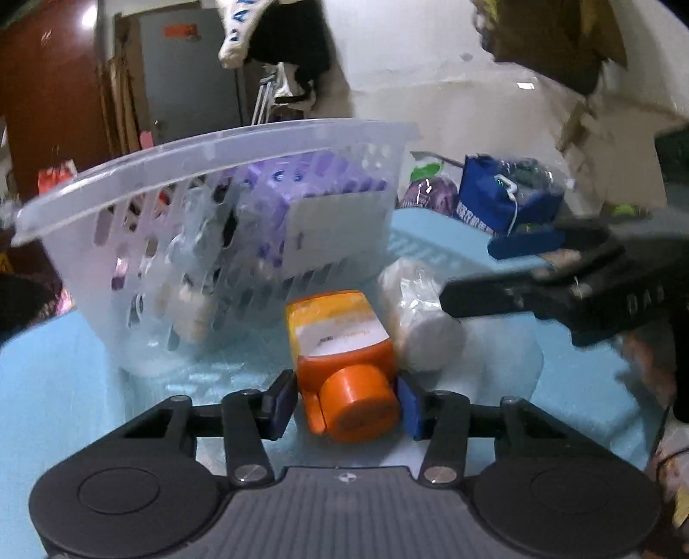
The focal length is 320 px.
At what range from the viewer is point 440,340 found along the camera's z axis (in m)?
0.163

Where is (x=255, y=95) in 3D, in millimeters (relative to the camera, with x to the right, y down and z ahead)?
(-711, -1671, 2076)

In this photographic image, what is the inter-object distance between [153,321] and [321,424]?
12.0cm

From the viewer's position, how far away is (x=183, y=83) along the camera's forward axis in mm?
1819

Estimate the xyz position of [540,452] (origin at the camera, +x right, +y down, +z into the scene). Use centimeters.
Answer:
(4.9, 3.6, 6.3)

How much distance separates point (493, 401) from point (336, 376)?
9.4 centimetres

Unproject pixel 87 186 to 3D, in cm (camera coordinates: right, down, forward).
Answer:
(-11.5, -5.4, 10.2)

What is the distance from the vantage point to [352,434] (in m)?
0.132

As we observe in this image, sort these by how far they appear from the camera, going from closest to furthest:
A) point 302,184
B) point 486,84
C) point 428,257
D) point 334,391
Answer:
point 334,391 → point 302,184 → point 428,257 → point 486,84

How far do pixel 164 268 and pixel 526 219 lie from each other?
0.669 meters

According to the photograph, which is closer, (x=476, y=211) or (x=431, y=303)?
(x=431, y=303)

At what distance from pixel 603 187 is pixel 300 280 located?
0.703m

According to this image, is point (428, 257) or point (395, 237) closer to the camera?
point (428, 257)

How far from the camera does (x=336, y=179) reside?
0.201 m

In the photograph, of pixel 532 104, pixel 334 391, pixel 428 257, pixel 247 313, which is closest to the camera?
pixel 334 391

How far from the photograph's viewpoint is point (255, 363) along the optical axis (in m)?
0.194

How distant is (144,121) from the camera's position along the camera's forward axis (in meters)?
1.832

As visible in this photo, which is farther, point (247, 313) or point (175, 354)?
point (247, 313)

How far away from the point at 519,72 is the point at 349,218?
0.736 meters

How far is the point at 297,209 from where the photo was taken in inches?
7.66

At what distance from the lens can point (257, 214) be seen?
179 mm

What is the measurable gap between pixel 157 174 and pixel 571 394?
255 mm

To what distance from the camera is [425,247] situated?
32.0cm
